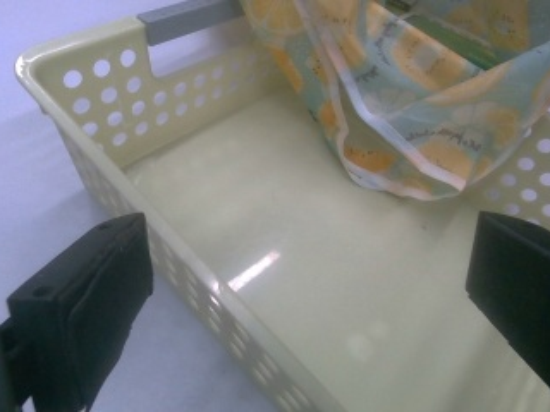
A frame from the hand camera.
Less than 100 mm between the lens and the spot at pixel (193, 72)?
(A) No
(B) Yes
A
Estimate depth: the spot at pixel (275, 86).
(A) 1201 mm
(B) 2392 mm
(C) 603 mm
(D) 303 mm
D
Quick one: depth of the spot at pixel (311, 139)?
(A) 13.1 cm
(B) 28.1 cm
B
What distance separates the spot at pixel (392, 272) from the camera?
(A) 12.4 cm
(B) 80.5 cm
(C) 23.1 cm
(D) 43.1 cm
C
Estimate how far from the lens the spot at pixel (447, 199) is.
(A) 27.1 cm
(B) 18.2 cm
A
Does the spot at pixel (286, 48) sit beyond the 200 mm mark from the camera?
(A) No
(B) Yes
B
